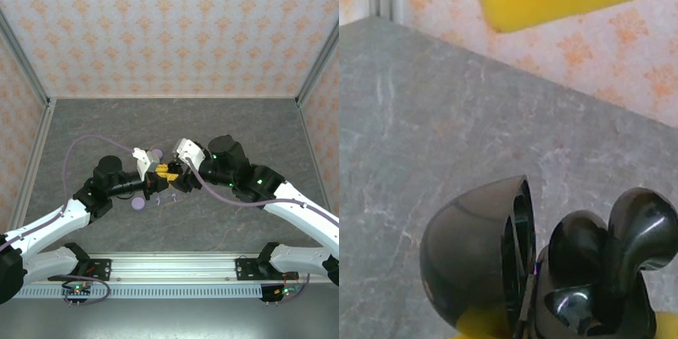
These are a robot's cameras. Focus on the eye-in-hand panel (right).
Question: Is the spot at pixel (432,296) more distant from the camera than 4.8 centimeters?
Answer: Yes

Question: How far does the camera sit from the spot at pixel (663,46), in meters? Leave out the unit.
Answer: 0.661

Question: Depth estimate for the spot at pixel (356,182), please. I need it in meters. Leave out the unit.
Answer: 0.493

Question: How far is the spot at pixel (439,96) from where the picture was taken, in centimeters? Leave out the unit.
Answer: 64.0

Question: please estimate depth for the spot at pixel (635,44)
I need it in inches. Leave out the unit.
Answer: 26.8

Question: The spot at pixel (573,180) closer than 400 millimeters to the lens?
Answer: No

